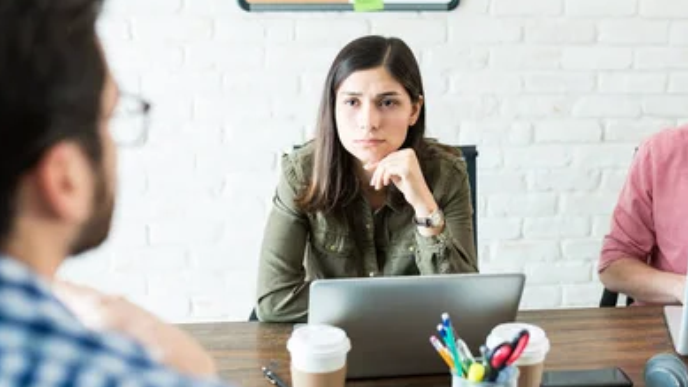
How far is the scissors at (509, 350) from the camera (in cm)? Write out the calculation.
Edge pixels: (488, 365), (529, 340)
Actual size across the view ~ 6.0 cm
Size in pixels = sqrt((529 - 488)**2 + (365 - 340)**2) = 48 px
Focal length ~ 850 px
Distance from the camera = focal length * actual size / size in pixels = 850 * 6.0 / 48 = 106.2 cm
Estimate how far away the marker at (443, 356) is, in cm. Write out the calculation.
Edge pixels: (431, 335), (456, 371)
Actual size across the view ~ 5.6 cm
Size in pixels = sqrt((456 - 431)**2 + (371 - 335)**2) = 44 px
Distance from the camera = focal length * actual size / size in pixels = 850 * 5.6 / 44 = 108.2 cm
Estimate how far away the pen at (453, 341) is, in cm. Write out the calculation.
Edge pixels: (441, 315), (467, 372)
Actual size across the view ~ 7.9 cm
Size in pixels = sqrt((467 - 441)**2 + (372 - 315)**2) = 63 px
Distance from the camera = focal length * actual size / size in pixels = 850 * 7.9 / 63 = 106.6 cm
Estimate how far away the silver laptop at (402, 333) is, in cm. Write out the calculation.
Edge pixels: (306, 321), (517, 312)
Actual size across the view ~ 30.6 cm
Size in pixels = sqrt((517 - 306)**2 + (321 - 312)**2) = 211 px
Distance from the camera = focal length * actual size / size in pixels = 850 * 30.6 / 211 = 123.3 cm
